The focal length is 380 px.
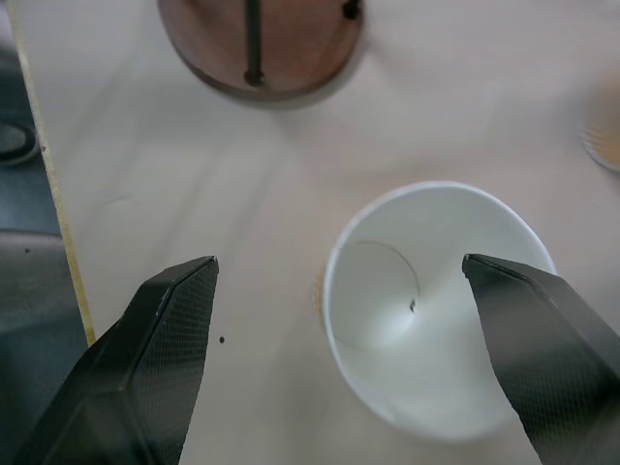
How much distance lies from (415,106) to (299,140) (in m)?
0.068

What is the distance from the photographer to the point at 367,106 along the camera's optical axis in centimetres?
20.7

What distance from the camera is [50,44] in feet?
0.606

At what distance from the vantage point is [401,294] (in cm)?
19.4

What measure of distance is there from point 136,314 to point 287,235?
128mm

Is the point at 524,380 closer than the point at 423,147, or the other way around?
the point at 524,380

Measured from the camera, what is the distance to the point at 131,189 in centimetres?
18.5

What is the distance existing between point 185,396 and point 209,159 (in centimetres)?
13.7

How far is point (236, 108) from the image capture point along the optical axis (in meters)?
0.196

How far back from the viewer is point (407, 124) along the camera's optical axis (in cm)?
20.9

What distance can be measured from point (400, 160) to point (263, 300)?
0.103 metres

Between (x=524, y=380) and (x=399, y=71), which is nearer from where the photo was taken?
(x=524, y=380)

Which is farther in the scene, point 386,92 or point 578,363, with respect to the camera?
point 386,92

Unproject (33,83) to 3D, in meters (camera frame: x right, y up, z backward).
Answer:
(-0.131, 0.072, -0.182)

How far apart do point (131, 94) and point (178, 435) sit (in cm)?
17.1

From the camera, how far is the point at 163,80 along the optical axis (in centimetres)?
19.2

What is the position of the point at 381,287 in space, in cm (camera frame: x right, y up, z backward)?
(3.8, -2.7, -19.4)

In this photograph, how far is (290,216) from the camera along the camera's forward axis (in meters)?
0.195

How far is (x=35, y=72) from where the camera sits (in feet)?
0.600

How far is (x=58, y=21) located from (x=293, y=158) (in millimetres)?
133

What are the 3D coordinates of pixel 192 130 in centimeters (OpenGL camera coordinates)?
(-5.7, 5.2, -19.2)
